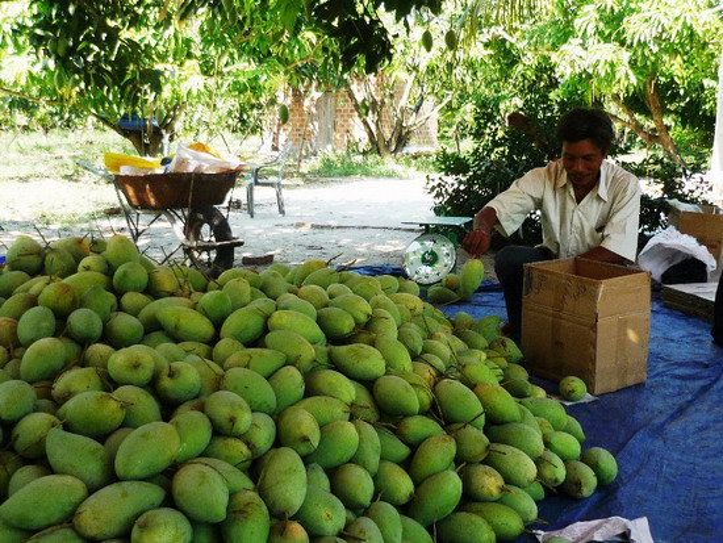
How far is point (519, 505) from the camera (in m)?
1.679
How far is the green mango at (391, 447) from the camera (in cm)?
162.9
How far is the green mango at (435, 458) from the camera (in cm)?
160.7
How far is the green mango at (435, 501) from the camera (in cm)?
155.2
